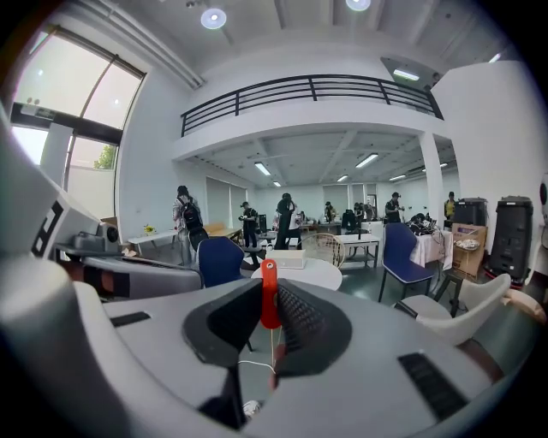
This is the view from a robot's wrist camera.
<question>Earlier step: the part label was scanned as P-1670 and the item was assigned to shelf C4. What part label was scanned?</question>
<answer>P-1670</answer>
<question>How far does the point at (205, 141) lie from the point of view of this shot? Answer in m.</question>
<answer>Roughly 2.16 m</answer>
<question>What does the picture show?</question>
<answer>A gripper holds a red-orange object in a large white room with tables, chairs and several people in the background.</answer>
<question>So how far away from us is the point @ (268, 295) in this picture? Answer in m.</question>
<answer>Roughly 0.10 m</answer>
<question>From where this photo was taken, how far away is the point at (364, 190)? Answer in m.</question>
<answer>Roughly 4.67 m</answer>
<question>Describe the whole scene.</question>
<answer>This is a wide fisheye view of a bright, white, high-ceilinged room with a railed upper level and tall windows on the left. A gripper in the foreground holds a red-orange object, with a round white table and blue chairs just beyond it. Several people in dark caps stand among tables further back, and black speaker-like cases stand on the right.</answer>
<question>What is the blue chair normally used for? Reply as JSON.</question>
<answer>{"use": "sitting on"}</answer>
